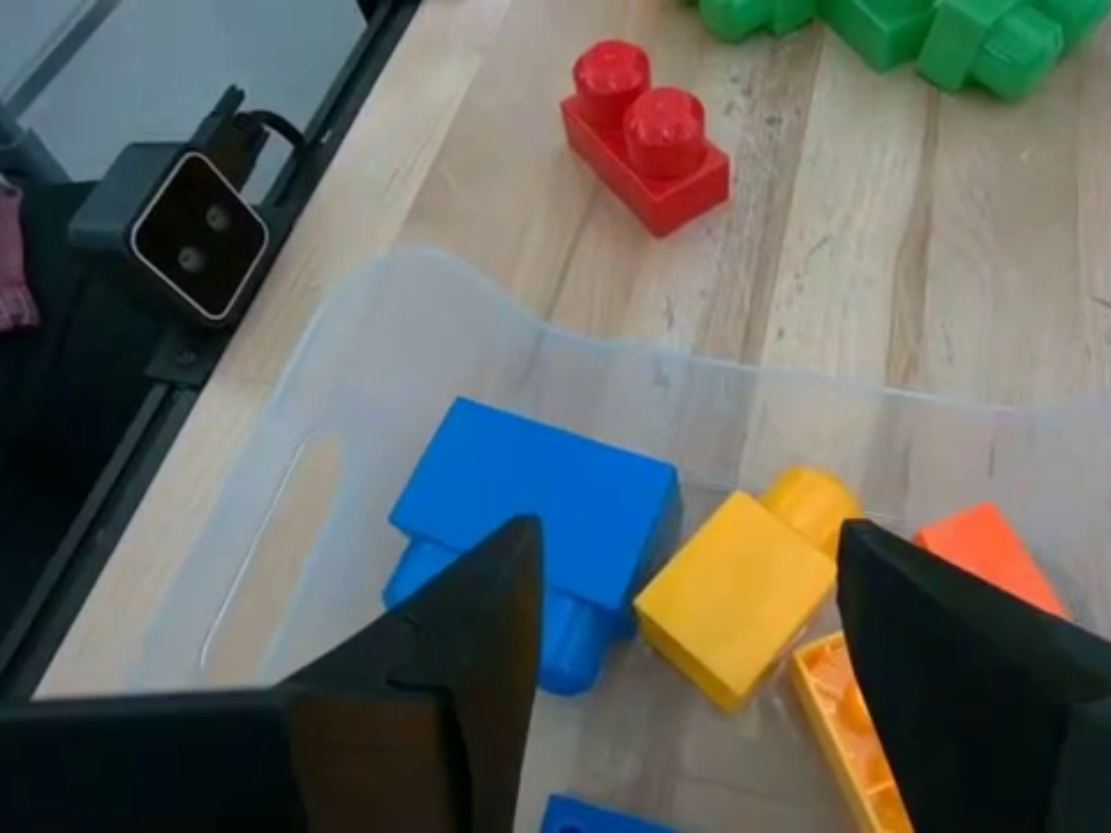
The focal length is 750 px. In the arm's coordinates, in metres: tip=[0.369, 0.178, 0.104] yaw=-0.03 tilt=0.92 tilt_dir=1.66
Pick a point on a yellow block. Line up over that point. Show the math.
Yellow block: pixel (751, 588)
Going straight down, the gripper lands at: (718, 655)
Error right in the image ≈ 0.009 m
Error up in the image ≈ 0.014 m
Image right, in the arm's axes = (cos(yaw), sin(yaw)) = (cos(-0.03), sin(-0.03)) = (1.000, -0.030)
Image up, in the arm's axes = (-sin(yaw), cos(yaw)) = (0.030, 1.000)
Move = error right × image right + error up × image up = 0.009 × (1.000, -0.030) + 0.014 × (0.030, 1.000) = (0.009, 0.014) m
New position = tip + move = (0.369, 0.178) + (0.009, 0.014) = (0.378, 0.192) m
Length of the move = √(0.009² + 0.014²) = 0.017 m
Already lined up (within 0.02 m)? 0.017 < 0.02, so yes
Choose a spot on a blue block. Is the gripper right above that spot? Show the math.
Blue block: pixel (535, 475)
Going straight down, the gripper lands at: (718, 655)
Error right in the image ≈ -0.042 m
Error up in the image ≈ 0.044 m
Image right, in the arm's axes = (cos(yaw), sin(yaw)) = (cos(-0.03), sin(-0.03)) = (1.000, -0.030)
Image up, in the arm's axes = (-sin(yaw), cos(yaw)) = (0.030, 1.000)
Move = error right × image right + error up × image up = -0.042 × (1.000, -0.030) + 0.044 × (0.030, 1.000) = (-0.041, 0.045) m
New position = tip + move = (0.369, 0.178) + (-0.041, 0.045) = (0.328, 0.223) m
Length of the move = √((-0.041)² + 0.045²) = 0.061 m
Lined up (within 0.02 m)? 0.061 ≥ 0.02, so no
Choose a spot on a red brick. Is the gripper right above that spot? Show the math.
Red brick: pixel (646, 135)
Going straight down, the gripper lands at: (718, 655)
Error right in the image ≈ -0.013 m
Error up in the image ≈ 0.161 m
Image right, in the arm's axes = (cos(yaw), sin(yaw)) = (cos(-0.03), sin(-0.03)) = (1.000, -0.030)
Image up, in the arm's axes = (-sin(yaw), cos(yaw)) = (0.030, 1.000)
Move = error right × image right + error up × image up = -0.013 × (1.000, -0.030) + 0.161 × (0.030, 1.000) = (-0.008, 0.161) m
New position = tip + move = (0.369, 0.178) + (-0.008, 0.161) = (0.361, 0.339) m
Length of the move = √((-0.008)² + 0.161²) = 0.161 m
Lined up (within 0.02 m)? 0.161 ≥ 0.02, so no
